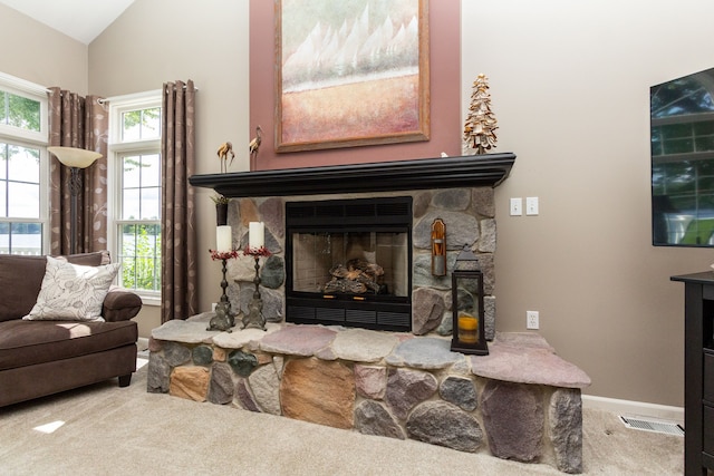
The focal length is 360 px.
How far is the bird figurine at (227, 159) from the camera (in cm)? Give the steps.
Edge pixels: (220, 145), (227, 172)
Real size ≈ 22.2 cm
Size in pixels = sqrt((227 - 220)^2 + (172 - 145)^2) = 28 px
Depth = focal length * real size / size in pixels = 360 * 22.2 / 28 = 285.4 cm
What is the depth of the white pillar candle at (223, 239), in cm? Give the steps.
Edge pixels: (224, 225), (224, 253)
Real size ≈ 18.7 cm
Size in pixels = 253 - 225 = 28 px
Depth = focal length * real size / size in pixels = 360 * 18.7 / 28 = 240.4 cm
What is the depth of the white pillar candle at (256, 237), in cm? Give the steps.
Edge pixels: (256, 221), (256, 250)
Real size ≈ 18.9 cm
Size in pixels = 250 - 221 = 29 px
Depth = focal length * real size / size in pixels = 360 * 18.9 / 29 = 234.6 cm
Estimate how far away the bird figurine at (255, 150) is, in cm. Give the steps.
Edge pixels: (258, 125), (250, 170)
Real size ≈ 36.1 cm
Size in pixels = sqrt((258 - 250)^2 + (170 - 125)^2) = 46 px
Depth = focal length * real size / size in pixels = 360 * 36.1 / 46 = 282.5 cm
